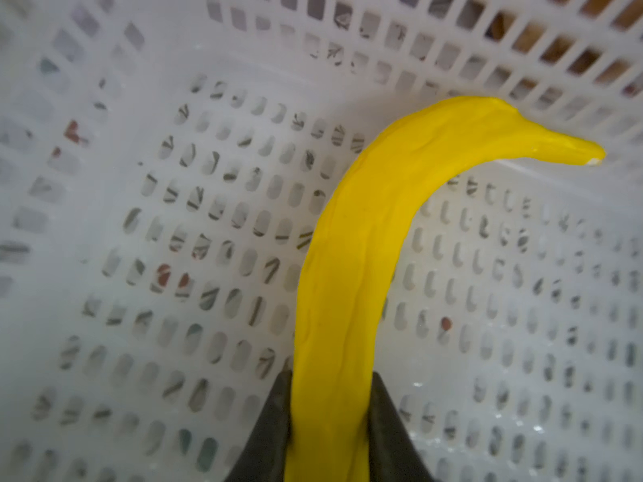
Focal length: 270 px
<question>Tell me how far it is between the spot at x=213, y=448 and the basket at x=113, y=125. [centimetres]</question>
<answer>12.1</answer>
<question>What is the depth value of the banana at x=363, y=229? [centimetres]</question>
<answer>9.1</answer>
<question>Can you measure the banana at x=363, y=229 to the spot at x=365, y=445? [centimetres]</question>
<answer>6.0</answer>
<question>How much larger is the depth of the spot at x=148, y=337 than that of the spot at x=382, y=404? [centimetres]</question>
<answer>2.8</answer>
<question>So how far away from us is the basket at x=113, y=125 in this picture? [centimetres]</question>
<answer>10.8</answer>
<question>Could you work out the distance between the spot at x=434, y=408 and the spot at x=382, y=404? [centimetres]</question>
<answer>4.7</answer>
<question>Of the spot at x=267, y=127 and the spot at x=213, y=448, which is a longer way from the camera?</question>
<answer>spot at x=267, y=127</answer>
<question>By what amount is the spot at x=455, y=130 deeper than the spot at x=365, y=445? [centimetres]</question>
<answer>2.4</answer>
